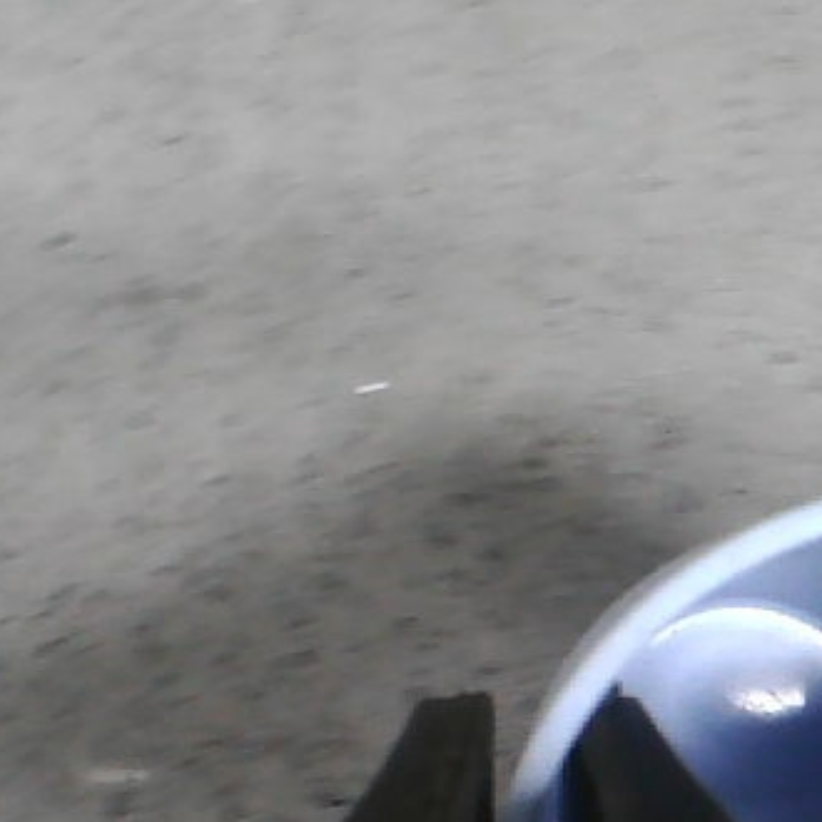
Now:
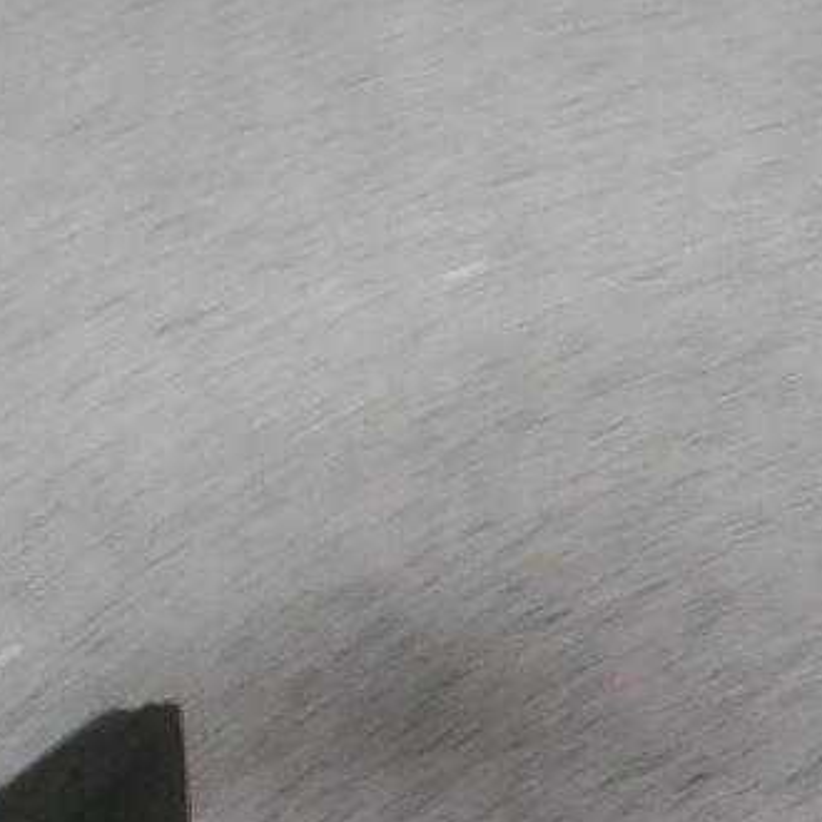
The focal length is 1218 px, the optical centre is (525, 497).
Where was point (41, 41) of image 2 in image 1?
out of view
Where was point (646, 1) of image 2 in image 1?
out of view
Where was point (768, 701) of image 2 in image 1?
out of view
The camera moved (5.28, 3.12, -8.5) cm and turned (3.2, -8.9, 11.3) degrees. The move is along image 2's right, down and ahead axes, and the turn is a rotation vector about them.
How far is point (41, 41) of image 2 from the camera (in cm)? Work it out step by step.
Same point in image 1: out of view, so can't triangulate
Depth by eye ~ 34.1 cm
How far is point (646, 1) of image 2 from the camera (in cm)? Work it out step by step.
Same point in image 1: out of view, so can't triangulate
Depth by eye ~ 35.1 cm
